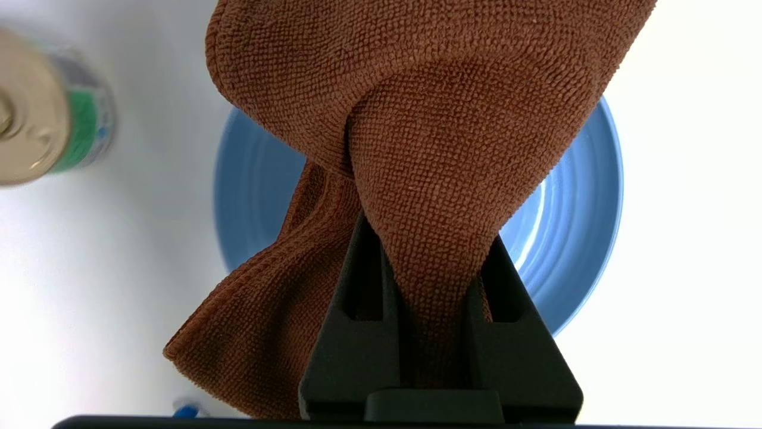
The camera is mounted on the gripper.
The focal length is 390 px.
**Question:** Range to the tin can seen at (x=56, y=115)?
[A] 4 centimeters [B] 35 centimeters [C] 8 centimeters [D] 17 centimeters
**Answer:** [D] 17 centimeters

